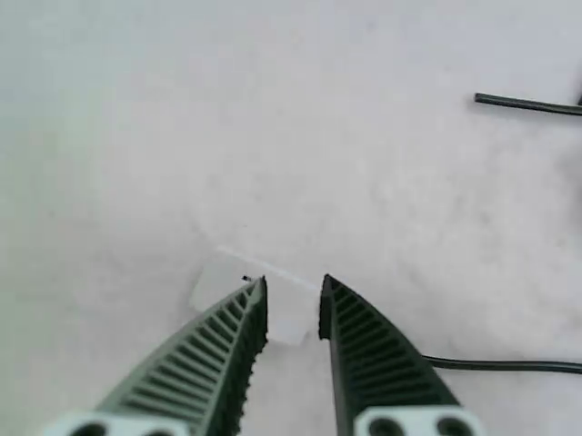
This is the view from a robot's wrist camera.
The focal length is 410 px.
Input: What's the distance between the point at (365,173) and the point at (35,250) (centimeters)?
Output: ~14.3 cm.
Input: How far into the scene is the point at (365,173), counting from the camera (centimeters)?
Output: ~17.1 cm.
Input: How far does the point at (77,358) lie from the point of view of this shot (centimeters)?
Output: ~17.2 cm.
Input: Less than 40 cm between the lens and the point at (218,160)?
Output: Yes.
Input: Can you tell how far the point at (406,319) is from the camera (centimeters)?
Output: ~17.0 cm.
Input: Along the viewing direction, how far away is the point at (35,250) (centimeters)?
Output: ~17.7 cm.
